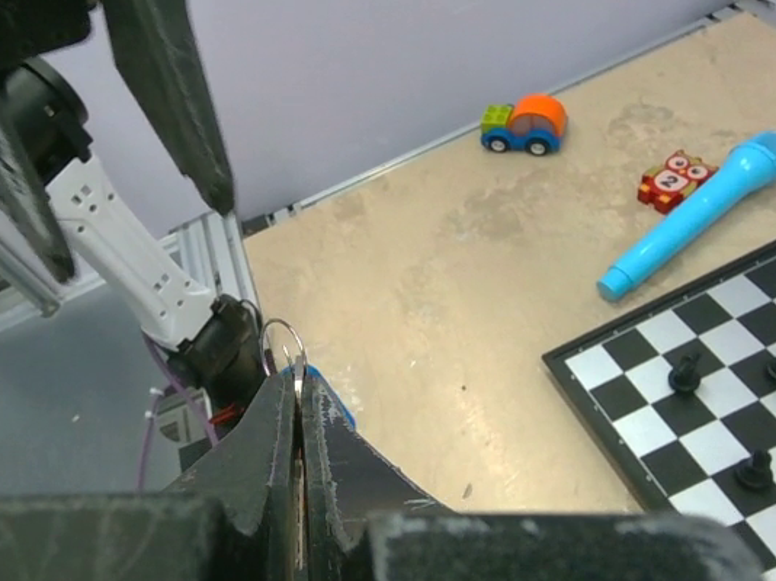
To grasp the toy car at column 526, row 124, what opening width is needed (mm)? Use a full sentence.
Side to side, the width of the toy car at column 526, row 124 is about 59 mm.
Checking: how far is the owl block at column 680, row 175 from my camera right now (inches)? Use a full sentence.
The owl block at column 680, row 175 lies at roughly 25.8 in from the camera.
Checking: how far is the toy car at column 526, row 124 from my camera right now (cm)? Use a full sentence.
From the viewpoint of this photo, the toy car at column 526, row 124 is 74.6 cm away.
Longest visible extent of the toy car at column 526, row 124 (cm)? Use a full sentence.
The estimate for the length of the toy car at column 526, row 124 is 9.7 cm.
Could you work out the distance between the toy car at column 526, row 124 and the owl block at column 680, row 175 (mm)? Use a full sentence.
The segment joining the toy car at column 526, row 124 and the owl block at column 680, row 175 has a length of 178 mm.
